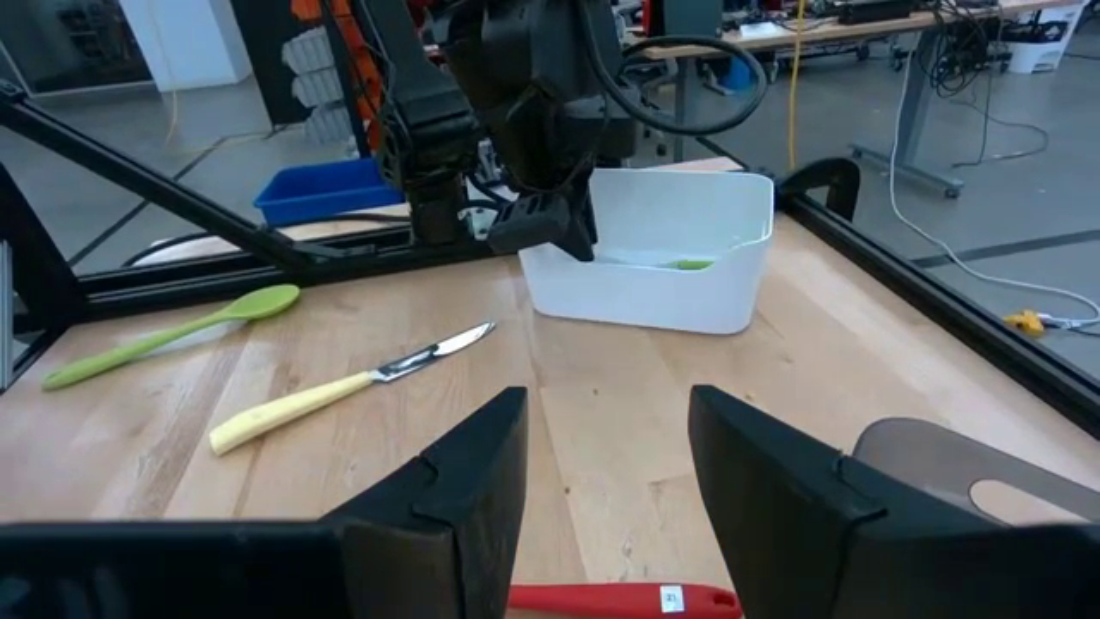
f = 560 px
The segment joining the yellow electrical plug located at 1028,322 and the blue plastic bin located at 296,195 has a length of 260 cm.
